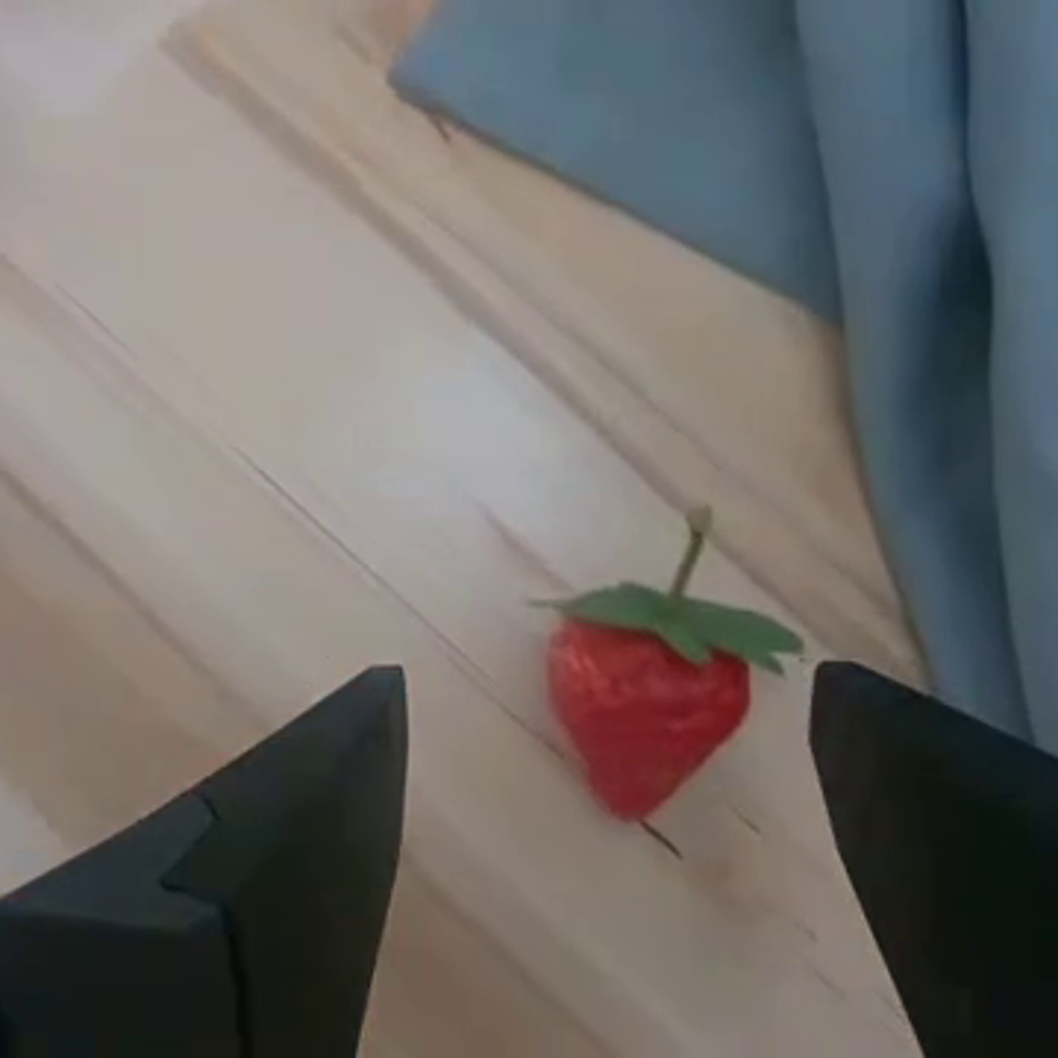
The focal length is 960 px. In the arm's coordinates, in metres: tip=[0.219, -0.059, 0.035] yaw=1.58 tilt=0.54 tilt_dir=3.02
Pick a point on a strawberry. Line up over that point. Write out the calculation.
Strawberry: pixel (648, 697)
Where the gripper would land: (573, 700)
Offset right in the picture ≈ 0.010 m
Offset up in the picture ≈ 0.000 m
Picture right, in the arm's axes = (cos(yaw), sin(yaw)) = (cos(1.58), sin(1.58)) = (-0.009, 1.000)
Picture up, in the arm's axes = (-sin(yaw), cos(yaw)) = (-1.000, -0.009)
Move = offset right × picture right + offset up × picture up = 0.010 × (-0.009, 1.000) + 0.000 × (-1.000, -0.009) = (0.000, 0.010) m
Target = tip + move = (0.219, -0.059) + (0.000, 0.010) = (0.219, -0.049) m
Length of the move = √(0.000² + 0.010²) = 0.010 m
Lined up already (within 0.02 m)? 0.010 < 0.02, so yes
